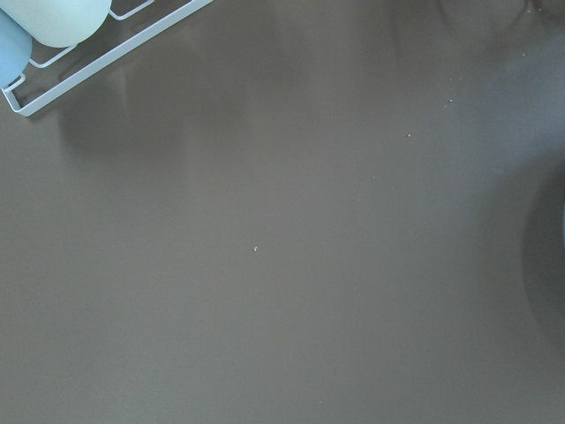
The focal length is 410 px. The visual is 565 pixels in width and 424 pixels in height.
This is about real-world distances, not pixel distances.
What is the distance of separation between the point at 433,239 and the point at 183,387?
26.1 cm

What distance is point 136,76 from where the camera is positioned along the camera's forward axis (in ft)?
1.29

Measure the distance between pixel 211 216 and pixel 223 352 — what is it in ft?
0.40

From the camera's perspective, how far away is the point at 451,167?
36.7cm

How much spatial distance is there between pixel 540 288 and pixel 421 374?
5.00 inches

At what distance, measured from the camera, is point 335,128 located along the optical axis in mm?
377

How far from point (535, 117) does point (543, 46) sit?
66mm

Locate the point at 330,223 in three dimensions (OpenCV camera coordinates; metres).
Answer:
(0.043, 0.008, 0.371)

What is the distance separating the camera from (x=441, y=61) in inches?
14.73

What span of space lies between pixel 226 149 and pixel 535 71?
11.34 inches

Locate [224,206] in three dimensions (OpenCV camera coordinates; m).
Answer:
(-0.054, -0.008, 0.379)

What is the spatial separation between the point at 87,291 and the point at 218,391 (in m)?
0.15

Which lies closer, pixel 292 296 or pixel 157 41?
pixel 292 296

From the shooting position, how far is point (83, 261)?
385mm

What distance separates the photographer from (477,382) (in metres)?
0.35

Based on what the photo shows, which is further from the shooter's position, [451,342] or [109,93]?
[109,93]

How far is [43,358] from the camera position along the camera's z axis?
1.251 ft

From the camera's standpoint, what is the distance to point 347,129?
376 mm

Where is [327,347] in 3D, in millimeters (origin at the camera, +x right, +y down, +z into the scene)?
(39, 118, 364)

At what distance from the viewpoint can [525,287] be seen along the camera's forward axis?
0.35m

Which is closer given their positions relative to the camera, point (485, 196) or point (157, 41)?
point (485, 196)
